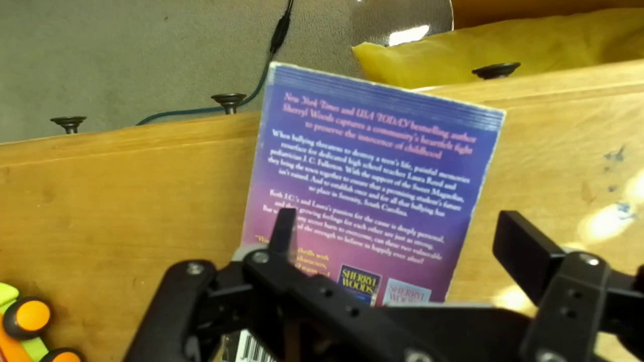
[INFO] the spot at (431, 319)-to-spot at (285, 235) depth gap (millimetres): 41
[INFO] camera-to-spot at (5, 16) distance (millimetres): 1188
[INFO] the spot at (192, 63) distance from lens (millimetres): 1032
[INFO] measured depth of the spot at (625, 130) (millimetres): 165
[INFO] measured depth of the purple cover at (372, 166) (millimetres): 165
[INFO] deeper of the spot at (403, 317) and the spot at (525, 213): spot at (525, 213)
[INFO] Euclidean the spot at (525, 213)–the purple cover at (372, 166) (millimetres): 81
